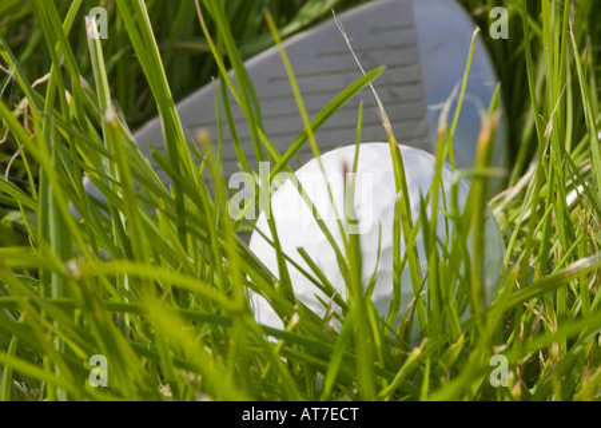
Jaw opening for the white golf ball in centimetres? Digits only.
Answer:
4.0
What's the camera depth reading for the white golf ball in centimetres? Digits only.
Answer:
20.3
